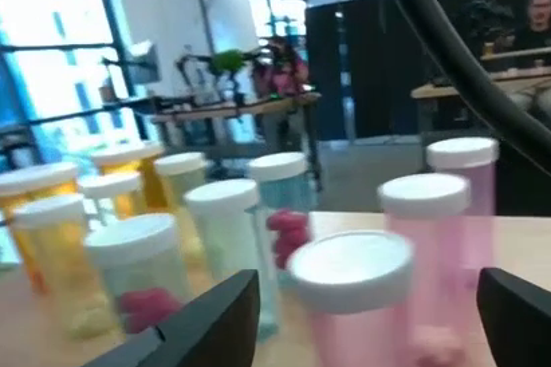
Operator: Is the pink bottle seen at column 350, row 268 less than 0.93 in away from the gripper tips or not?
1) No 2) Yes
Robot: 2)
